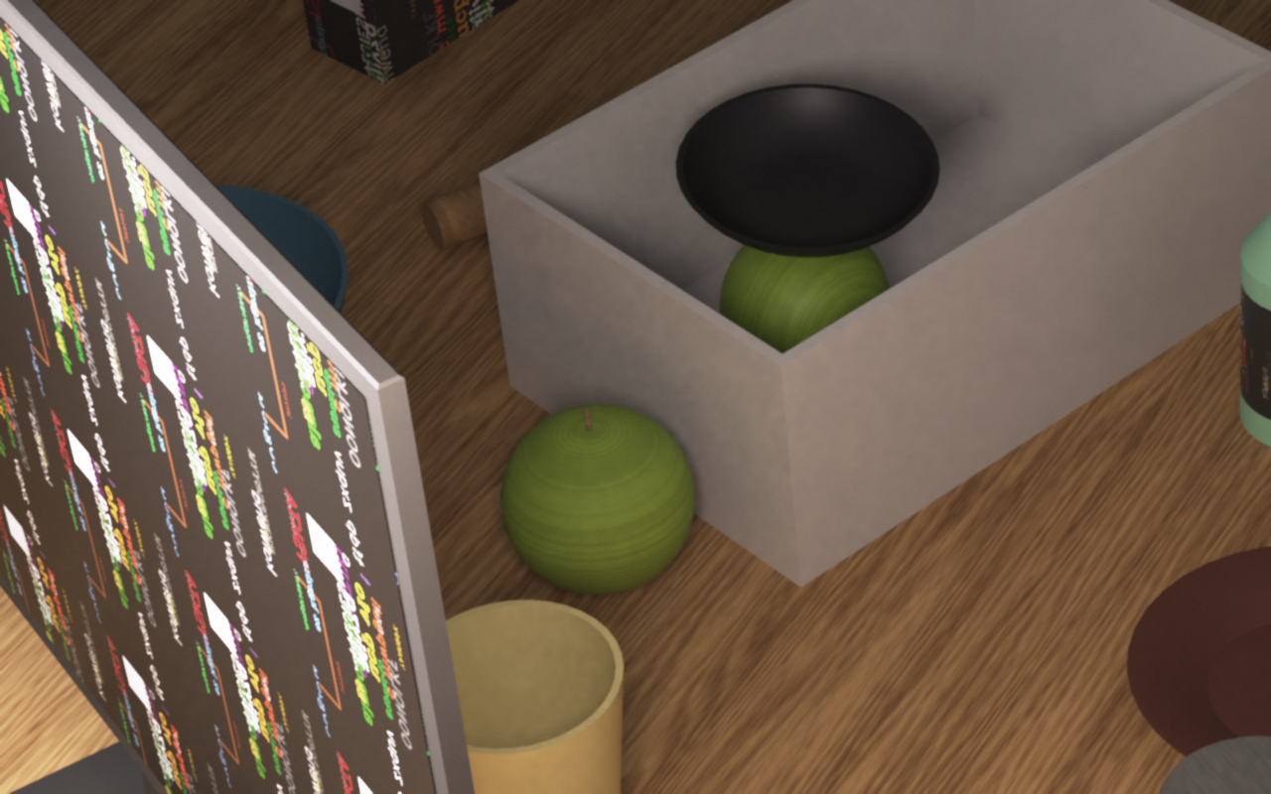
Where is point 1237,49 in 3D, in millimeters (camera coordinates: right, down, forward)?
(269, -155, 1670)

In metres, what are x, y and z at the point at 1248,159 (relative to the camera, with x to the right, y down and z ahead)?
(0.274, -0.106, 1.672)

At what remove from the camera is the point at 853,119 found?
169.0cm

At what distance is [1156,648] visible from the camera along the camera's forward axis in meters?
1.52

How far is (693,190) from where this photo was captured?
1651mm

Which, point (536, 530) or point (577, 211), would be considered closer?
point (536, 530)

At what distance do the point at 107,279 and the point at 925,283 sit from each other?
19.35 inches

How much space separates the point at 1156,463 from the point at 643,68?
16.08 inches

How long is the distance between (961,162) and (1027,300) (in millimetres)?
223

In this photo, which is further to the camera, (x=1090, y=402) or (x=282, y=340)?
(x=1090, y=402)

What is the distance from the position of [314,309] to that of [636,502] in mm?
568

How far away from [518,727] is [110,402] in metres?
0.31

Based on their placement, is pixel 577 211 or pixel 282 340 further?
pixel 577 211

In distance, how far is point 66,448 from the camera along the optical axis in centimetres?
129.6

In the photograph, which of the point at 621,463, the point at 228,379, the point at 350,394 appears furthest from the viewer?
the point at 621,463

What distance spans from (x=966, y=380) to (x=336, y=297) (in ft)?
0.99

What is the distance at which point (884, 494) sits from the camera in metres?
1.60

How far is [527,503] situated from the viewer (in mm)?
1564

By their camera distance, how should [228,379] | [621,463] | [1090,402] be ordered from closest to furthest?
1. [228,379]
2. [621,463]
3. [1090,402]

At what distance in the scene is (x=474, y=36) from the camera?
76.95 inches

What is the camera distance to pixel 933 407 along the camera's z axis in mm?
1600

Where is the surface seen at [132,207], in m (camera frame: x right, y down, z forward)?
(-0.148, -0.056, 1.100)

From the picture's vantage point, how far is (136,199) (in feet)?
3.59
